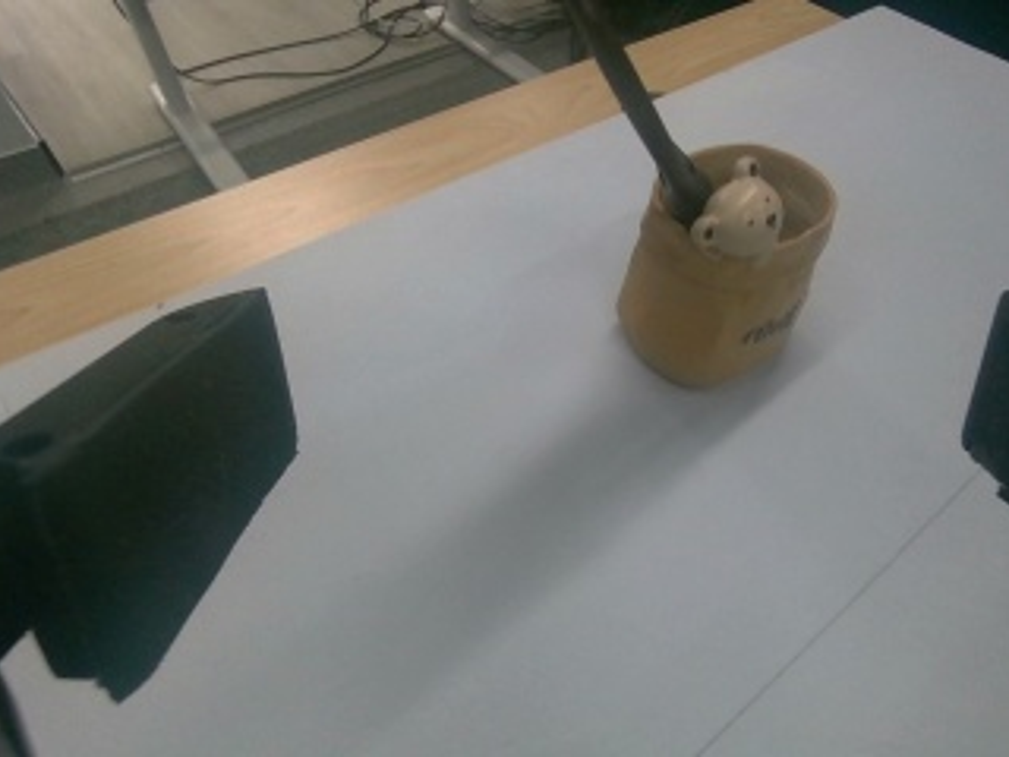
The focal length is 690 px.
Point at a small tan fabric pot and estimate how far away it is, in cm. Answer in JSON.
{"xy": [723, 269], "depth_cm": 25.4}
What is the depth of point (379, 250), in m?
0.357
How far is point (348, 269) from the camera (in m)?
0.346
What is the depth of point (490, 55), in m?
1.715
